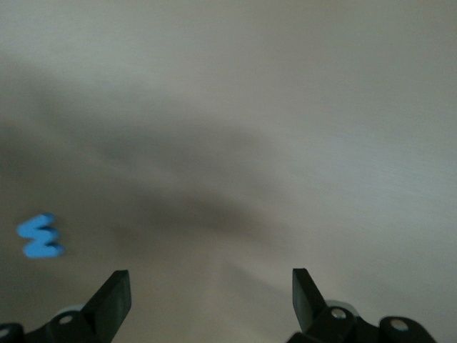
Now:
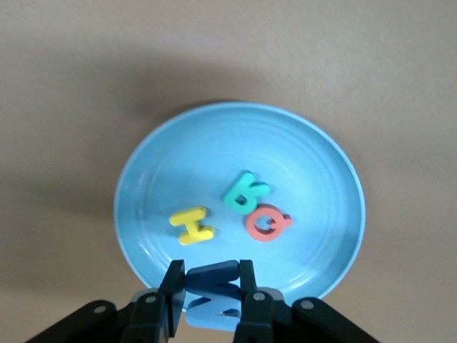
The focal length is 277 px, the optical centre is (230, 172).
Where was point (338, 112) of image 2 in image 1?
out of view
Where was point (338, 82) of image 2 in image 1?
out of view
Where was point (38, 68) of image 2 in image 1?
[386, 282]
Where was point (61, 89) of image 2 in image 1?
[400, 304]
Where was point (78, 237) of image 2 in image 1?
out of view
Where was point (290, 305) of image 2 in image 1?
on the gripper
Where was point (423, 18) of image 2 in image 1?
out of view
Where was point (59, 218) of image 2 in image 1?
out of view
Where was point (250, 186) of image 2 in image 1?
out of view
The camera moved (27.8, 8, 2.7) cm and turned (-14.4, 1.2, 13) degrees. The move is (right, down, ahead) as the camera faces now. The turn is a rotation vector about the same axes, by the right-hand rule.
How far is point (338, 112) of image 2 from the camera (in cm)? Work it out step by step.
Same point in image 1: out of view, so can't triangulate
Depth by eye: about 20.9 cm
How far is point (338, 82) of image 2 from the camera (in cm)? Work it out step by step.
Same point in image 1: out of view, so can't triangulate
Depth by eye: about 20.2 cm
